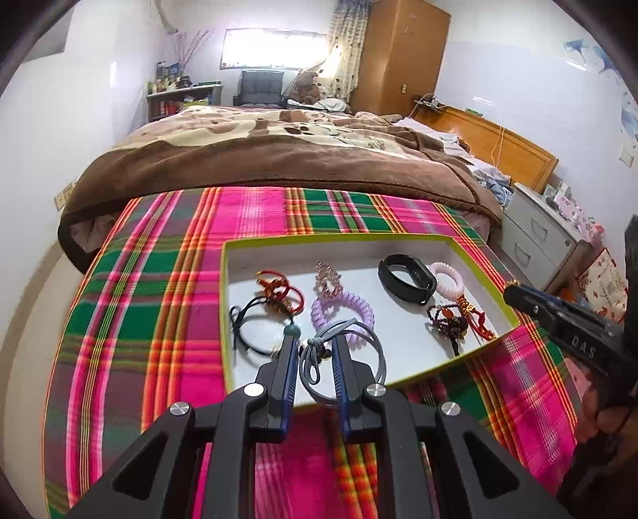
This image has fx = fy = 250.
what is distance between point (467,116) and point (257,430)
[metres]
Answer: Roughly 2.124 meters.
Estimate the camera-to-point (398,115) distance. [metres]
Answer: Roughly 1.780 meters.
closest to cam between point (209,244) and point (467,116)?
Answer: Point (209,244).
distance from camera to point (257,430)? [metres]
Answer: Roughly 0.064 meters.
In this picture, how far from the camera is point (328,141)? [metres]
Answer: Roughly 0.855 meters.
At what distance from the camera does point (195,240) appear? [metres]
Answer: Roughly 0.255 meters.
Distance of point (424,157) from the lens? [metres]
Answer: Roughly 1.050 meters.
